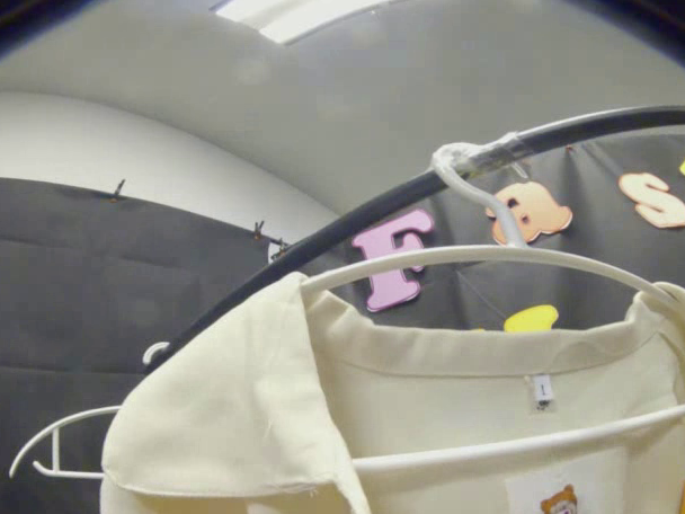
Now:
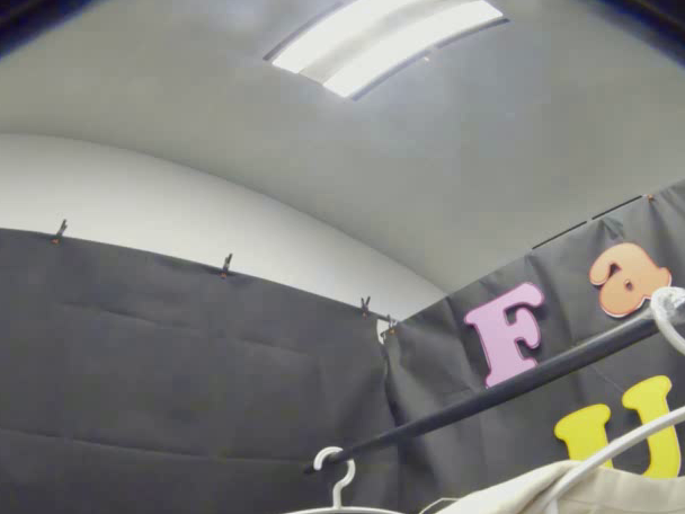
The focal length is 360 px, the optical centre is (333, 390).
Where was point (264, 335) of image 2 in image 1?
[144, 254]
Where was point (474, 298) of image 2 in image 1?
[364, 222]
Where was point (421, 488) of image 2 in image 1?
hidden
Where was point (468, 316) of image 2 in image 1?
[356, 239]
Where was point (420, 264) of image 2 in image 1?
[338, 203]
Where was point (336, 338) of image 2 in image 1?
[219, 256]
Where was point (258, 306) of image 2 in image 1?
[144, 226]
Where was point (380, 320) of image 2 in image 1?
[272, 244]
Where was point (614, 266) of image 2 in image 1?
[512, 201]
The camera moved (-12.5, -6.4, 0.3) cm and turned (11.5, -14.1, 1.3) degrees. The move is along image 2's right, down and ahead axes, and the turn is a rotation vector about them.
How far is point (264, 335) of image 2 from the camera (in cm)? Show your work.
Same point in image 1: (144, 254)
Lens distortion: too large to triangulate
Depth by eye ≈ 120.0 cm
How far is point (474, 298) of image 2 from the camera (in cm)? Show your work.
Same point in image 1: (364, 222)
Lens distortion: too large to triangulate
Depth by eye ≈ 123.6 cm
